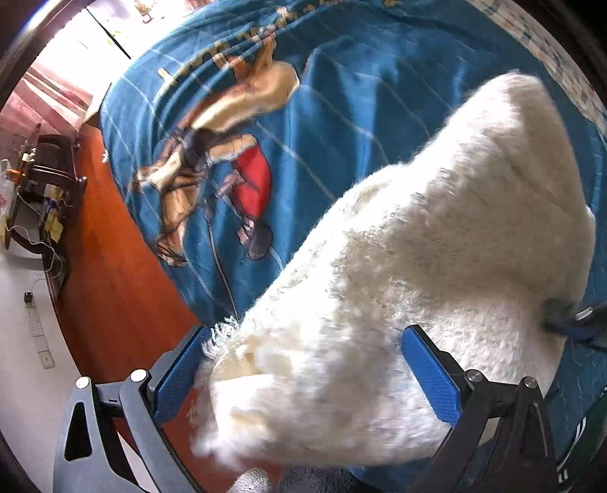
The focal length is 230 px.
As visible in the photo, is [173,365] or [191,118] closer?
[173,365]

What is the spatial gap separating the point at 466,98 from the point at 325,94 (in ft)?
0.526

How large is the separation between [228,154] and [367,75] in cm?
15.6

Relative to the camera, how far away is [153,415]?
0.046 metres

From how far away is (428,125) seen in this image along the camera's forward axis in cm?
16.5

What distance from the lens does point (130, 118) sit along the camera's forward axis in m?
0.181

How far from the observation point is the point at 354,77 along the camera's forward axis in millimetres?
171

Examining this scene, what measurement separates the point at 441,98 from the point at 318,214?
0.182 m

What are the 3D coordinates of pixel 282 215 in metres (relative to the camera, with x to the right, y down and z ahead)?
(-0.019, -0.033, 0.174)

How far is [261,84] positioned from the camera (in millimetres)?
172

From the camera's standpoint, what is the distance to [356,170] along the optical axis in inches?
6.58

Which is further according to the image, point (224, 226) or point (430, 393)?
point (224, 226)

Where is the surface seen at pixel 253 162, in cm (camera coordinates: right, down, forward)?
(-4.4, -7.9, 17.6)

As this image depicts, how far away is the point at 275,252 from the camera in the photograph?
177mm

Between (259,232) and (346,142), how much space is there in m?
0.099

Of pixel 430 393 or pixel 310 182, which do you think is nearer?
pixel 430 393

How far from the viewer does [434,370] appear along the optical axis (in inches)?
2.88

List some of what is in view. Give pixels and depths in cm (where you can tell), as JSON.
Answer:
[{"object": "blue printed bedspread", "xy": [342, 95], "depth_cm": 17.1}, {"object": "white power strip", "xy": [38, 330]}, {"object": "thick white fluffy garment", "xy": [436, 243]}, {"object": "reddish wooden floor", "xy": [114, 284]}]
